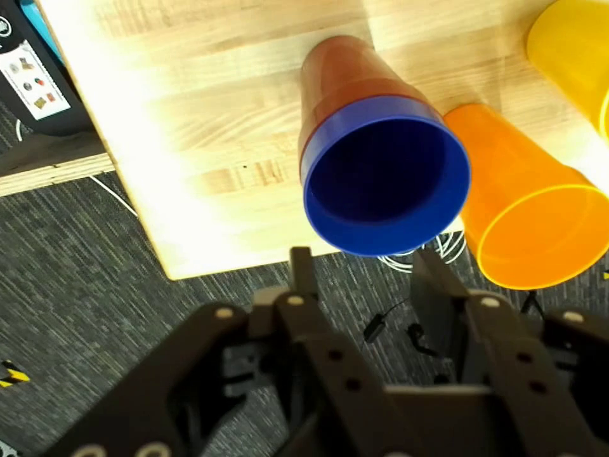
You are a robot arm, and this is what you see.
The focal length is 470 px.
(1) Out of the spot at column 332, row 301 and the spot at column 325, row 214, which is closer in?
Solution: spot at column 325, row 214
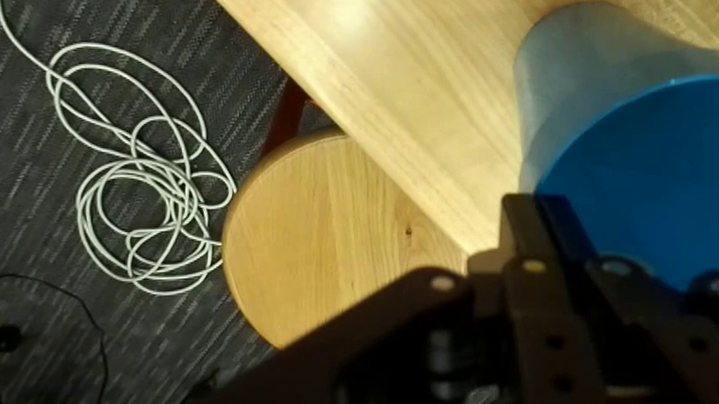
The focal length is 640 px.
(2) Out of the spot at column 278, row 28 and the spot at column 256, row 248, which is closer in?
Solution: spot at column 278, row 28
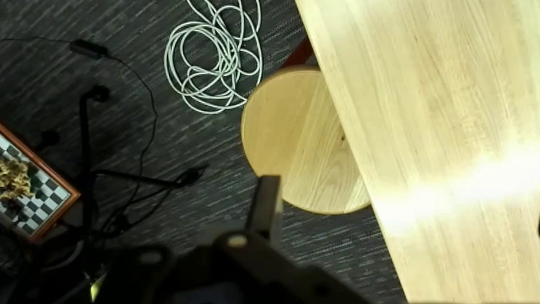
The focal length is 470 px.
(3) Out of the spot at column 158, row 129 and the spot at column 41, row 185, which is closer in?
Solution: spot at column 41, row 185
